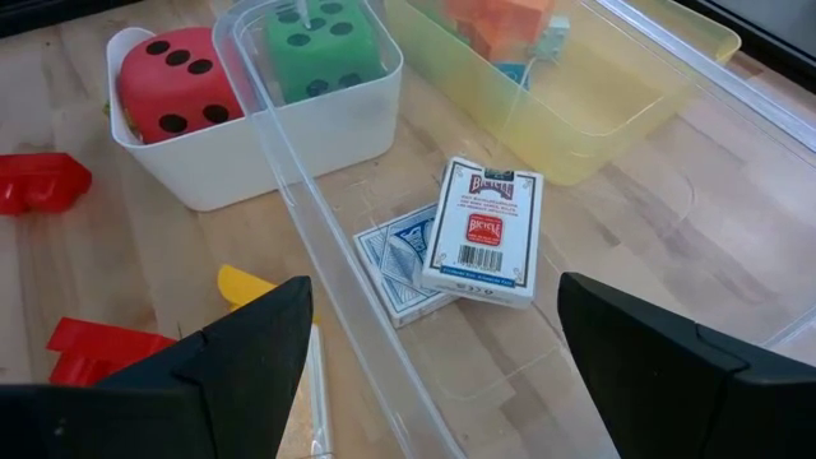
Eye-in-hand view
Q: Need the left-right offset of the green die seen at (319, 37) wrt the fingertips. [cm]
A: Maybe 7.4 cm to the left.
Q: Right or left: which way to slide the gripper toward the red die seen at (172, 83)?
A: For the red die seen at (172, 83), it's left.
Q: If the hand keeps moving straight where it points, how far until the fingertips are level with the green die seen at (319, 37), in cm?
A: Something like 23.3 cm.
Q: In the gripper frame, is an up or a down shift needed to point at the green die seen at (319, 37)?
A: It's up in the gripper's frame.
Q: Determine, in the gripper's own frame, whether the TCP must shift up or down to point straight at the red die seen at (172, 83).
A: You'd move up.
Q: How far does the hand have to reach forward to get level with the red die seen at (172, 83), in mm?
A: 195 mm.
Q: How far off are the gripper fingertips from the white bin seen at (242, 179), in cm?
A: I estimate 23.9 cm.
